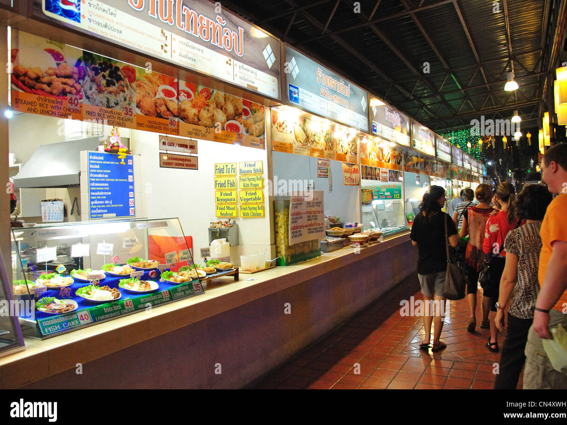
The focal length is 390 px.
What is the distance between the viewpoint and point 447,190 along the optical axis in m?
15.3

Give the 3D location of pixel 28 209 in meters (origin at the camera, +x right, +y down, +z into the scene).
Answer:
(-4.21, -0.06, 6.54)

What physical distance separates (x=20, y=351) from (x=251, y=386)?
230cm

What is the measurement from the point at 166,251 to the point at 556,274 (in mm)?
2795

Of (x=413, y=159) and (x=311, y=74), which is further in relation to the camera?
(x=413, y=159)

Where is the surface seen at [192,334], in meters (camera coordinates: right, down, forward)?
(-0.75, 1.01, 3.24)

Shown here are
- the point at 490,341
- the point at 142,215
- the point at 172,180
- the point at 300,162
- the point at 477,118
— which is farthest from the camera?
the point at 477,118

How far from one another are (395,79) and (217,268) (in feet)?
40.1

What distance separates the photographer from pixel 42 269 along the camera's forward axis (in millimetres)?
2761

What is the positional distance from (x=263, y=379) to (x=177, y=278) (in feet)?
4.99

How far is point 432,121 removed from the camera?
1920 cm

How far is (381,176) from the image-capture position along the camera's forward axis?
26.3 feet

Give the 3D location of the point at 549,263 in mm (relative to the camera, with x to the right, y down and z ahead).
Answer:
(1385, 265, 2030)

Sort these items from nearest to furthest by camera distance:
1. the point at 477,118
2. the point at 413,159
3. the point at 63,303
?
1. the point at 63,303
2. the point at 413,159
3. the point at 477,118

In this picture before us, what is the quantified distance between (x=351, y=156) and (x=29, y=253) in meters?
5.02

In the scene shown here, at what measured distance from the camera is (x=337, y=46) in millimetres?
11021

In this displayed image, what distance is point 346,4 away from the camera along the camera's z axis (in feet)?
28.4

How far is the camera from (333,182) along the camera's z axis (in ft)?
28.5

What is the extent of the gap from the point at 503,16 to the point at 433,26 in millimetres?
1590

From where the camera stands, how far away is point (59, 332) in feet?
7.33

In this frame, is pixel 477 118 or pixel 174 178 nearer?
pixel 174 178

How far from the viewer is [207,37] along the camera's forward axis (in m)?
3.39

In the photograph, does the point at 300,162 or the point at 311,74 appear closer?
the point at 311,74
